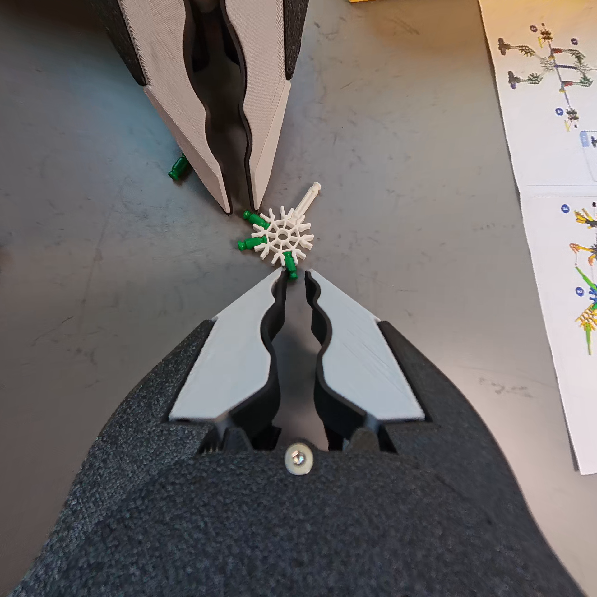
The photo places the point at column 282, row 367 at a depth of 5.8 inches.
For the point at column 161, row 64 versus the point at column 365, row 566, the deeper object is the point at column 161, row 64.
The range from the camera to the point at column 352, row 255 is 6.4 inches.
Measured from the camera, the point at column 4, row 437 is 5.0 inches away.
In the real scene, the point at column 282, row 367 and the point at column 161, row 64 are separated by 6.0 inches, point to point.
